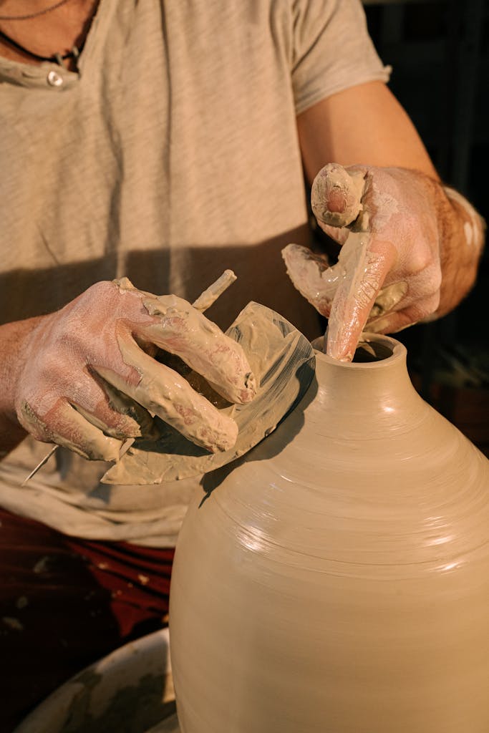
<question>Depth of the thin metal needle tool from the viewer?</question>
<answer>Roughly 600 millimeters.</answer>
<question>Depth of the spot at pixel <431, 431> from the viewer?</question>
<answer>Roughly 604 millimeters.</answer>
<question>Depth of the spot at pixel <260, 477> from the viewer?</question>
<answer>Roughly 597 millimeters.</answer>
